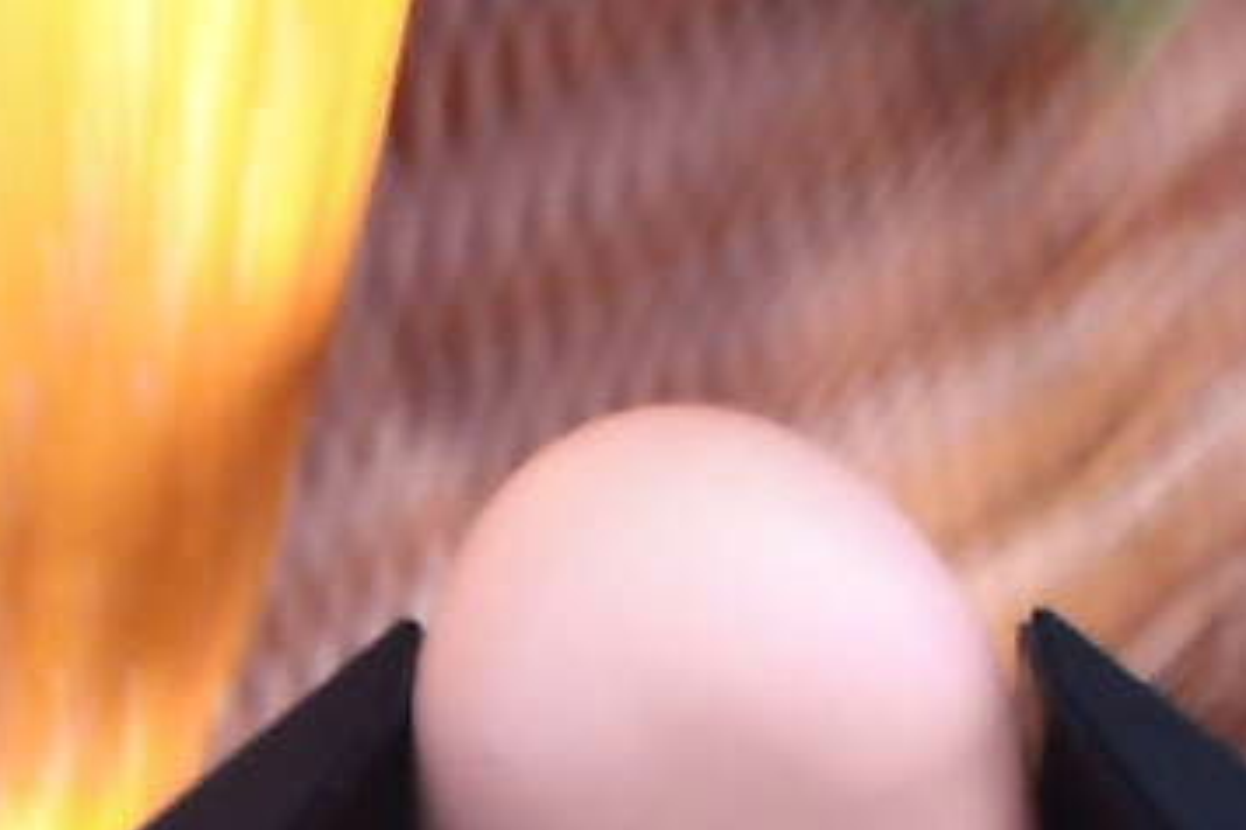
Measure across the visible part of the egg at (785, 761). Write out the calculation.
Real size: about 4.0 cm
Edges: (421, 761), (1020, 761)
Size in the image = 1020 - 421 = 599 px
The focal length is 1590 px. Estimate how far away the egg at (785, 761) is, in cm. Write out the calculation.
Distance = focal length * real size / size in the image = 1590 * 4.0 / 599 = 10.6 cm
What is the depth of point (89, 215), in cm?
11.7
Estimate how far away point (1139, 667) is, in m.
0.189
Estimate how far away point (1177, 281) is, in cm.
18.5
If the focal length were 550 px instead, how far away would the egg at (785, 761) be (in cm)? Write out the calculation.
Distance = focal length * real size / size in the image = 550 * 4.0 / 599 = 3.7 cm
